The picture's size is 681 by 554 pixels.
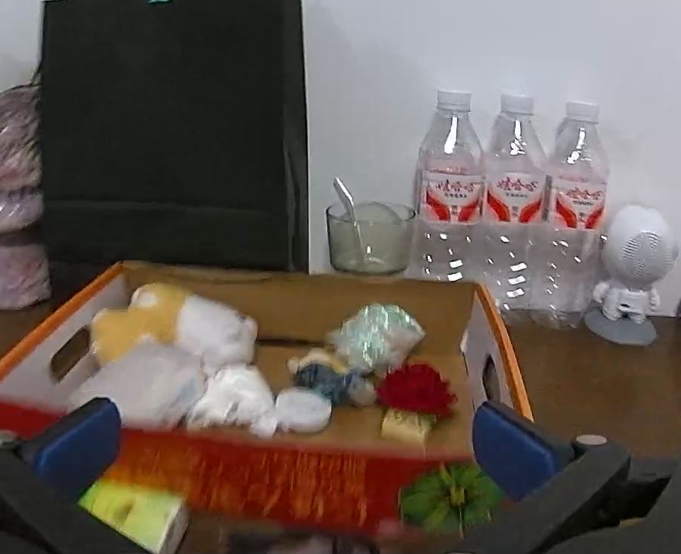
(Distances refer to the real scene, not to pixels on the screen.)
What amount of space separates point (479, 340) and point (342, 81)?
28.5 centimetres

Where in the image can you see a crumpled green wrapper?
(374, 328)

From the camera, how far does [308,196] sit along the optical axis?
58.4 centimetres

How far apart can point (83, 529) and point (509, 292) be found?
1.730ft

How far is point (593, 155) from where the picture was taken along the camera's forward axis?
495 mm

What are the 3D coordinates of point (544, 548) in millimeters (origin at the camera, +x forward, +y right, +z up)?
(64, 27, -35)

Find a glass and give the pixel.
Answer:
[367, 238]

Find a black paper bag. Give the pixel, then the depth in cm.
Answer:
(176, 120), 46.0 cm

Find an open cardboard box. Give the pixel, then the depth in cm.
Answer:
(492,332), 40.1 cm

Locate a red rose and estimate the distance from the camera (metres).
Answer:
[416,389], 0.390 metres

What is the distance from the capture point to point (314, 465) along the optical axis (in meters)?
0.274

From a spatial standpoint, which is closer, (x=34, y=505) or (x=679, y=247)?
(x=34, y=505)

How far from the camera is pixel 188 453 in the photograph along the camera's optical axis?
279 mm

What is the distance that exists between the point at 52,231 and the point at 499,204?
0.434 meters

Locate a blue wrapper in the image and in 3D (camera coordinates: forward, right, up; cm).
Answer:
(332, 379), at (40.9, -0.5, -7.6)

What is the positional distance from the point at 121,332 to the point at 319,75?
312 mm

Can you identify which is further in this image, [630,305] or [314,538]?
[630,305]

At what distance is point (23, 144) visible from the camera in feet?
1.644

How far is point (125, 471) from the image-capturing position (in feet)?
0.955

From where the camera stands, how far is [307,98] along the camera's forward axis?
546 mm

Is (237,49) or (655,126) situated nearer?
(237,49)

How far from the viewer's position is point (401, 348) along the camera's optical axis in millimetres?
442

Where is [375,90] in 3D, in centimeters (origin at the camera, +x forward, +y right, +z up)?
(53.7, 3.7, 18.5)
